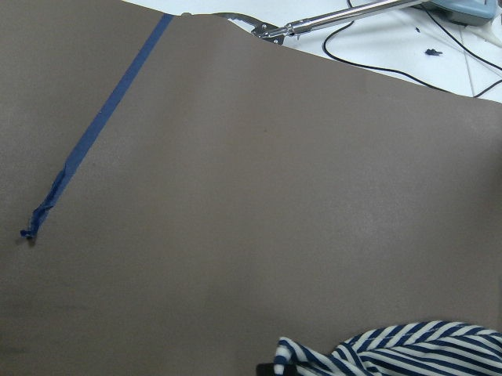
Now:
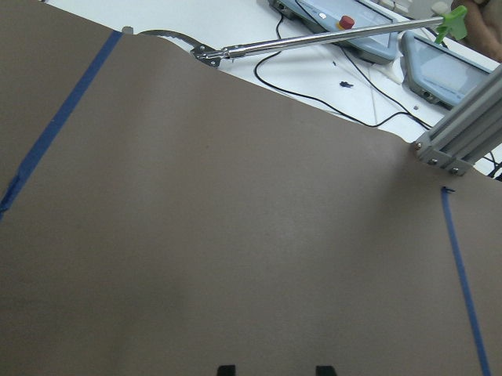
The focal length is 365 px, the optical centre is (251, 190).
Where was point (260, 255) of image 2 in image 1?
[329, 256]
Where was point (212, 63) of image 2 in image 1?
[275, 41]
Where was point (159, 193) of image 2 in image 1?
[211, 185]
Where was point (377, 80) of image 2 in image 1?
[472, 44]
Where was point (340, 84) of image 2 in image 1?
[426, 52]
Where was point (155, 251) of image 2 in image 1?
[206, 251]
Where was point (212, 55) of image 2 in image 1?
[275, 33]
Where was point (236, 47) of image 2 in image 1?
[301, 22]
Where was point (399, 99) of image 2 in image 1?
[501, 63]
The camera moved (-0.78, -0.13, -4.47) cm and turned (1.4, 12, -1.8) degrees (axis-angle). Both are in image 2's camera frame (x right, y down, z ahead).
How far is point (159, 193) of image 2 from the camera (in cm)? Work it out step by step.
Same point in image 1: (211, 185)
Lens distortion: small
With the camera's turn undone = (211, 185) rotated by (-1.4, -12, 1.8) degrees = (131, 191)
Parallax in x = 131 - 159 = -28 px
Pixels from centre = 131 - 251 = -120 px
Depth = (focal length × move right - pixels from centre × move ahead) / parallax = (365 × (-0.78) - (-120) × (-4.47)) / (-28) = (-284.7 - 536.4) / (-28) = -821.1 / (-28) = 29.3 cm
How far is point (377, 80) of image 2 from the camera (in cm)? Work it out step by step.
Same point in image 1: (472, 44)
Lens distortion: small
With the camera's turn undone = (472, 44) rotated by (-1.4, -12, 1.8) degrees = (380, 73)
Parallax in y = 73 - 80 = -7 px, too small to triangulate
Depth ≈ 74.3 cm
